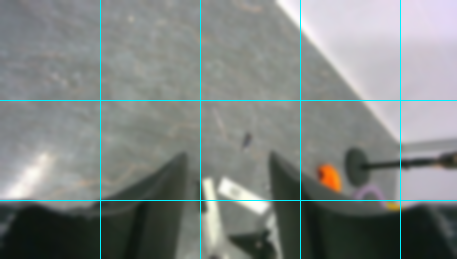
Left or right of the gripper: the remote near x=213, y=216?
left
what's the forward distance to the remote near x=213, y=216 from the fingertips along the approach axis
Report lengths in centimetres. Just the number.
5.2
